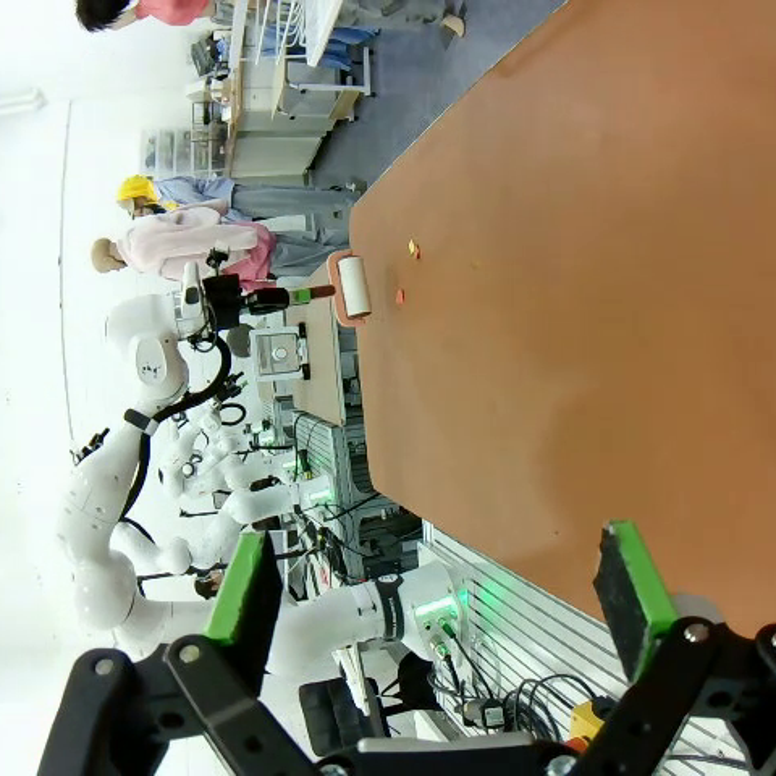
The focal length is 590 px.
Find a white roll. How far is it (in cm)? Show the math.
Position in the image: (353, 270)
Endpoints: (349, 256), (359, 315)
Size in the image = √((359 - 349)² + (315 - 256)²) = 60 px
Actual size ≈ 10.6 cm
Distance from the camera = focal length · actual size / size in the image = 590 · 10.6 / 60 = 104.2 cm
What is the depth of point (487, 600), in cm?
97.4
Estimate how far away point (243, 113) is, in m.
3.510
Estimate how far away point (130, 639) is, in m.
0.804
